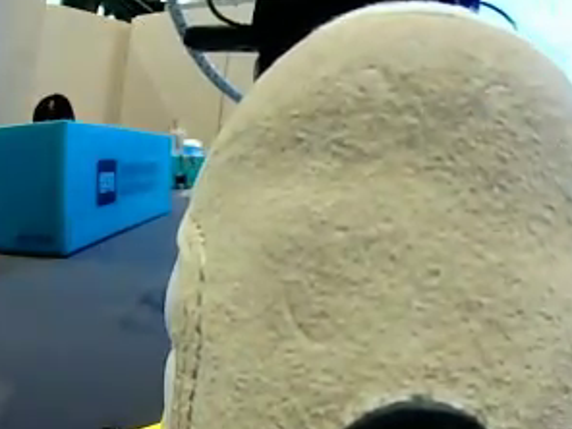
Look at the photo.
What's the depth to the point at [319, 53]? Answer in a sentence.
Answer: The point at [319, 53] appears at a camera distance of 6 centimetres.
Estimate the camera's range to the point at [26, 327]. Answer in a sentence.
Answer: Measured from the camera, the point at [26, 327] is 22 centimetres away.
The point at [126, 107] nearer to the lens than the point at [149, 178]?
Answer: no
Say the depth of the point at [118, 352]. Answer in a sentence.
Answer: The depth of the point at [118, 352] is 20 centimetres.
